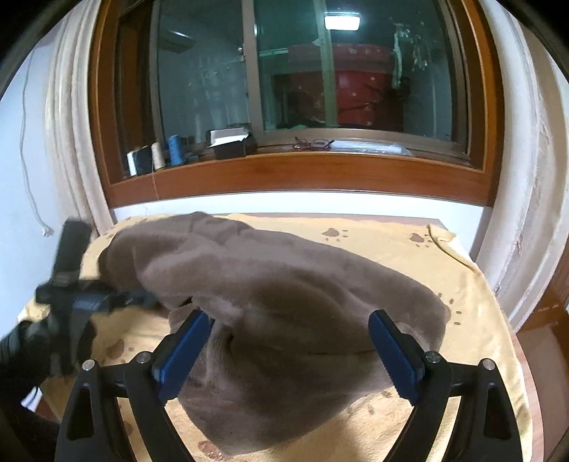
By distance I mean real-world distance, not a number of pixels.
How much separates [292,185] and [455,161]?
51.3 centimetres

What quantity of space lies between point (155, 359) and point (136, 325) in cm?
30.0

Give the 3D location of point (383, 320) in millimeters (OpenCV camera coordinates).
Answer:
(46, 36, 94)

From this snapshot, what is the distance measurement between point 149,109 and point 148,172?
0.340 metres

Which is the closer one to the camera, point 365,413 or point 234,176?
point 365,413

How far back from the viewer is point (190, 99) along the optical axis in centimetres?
63.1

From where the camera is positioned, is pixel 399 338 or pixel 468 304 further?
pixel 468 304

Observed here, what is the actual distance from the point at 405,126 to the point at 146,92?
41.90 inches

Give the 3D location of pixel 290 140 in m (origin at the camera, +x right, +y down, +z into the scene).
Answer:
(0.007, -0.324, 0.623)

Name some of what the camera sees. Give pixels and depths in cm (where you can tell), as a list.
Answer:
- small black box (232, 146): 55.0 cm
- wooden window sill (285, 170)
- yellow paw-print blanket (409, 241): 43.4 cm
- brown fleece garment (285, 302)

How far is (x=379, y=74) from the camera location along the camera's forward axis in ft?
1.524

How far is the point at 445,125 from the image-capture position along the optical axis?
480mm

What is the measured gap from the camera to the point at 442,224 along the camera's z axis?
51.4 centimetres

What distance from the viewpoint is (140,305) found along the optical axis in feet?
1.025

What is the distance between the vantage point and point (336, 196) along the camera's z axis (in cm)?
57.9

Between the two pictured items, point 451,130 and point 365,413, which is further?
point 451,130

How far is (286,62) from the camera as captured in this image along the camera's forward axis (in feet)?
1.653

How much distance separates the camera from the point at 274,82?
550 millimetres
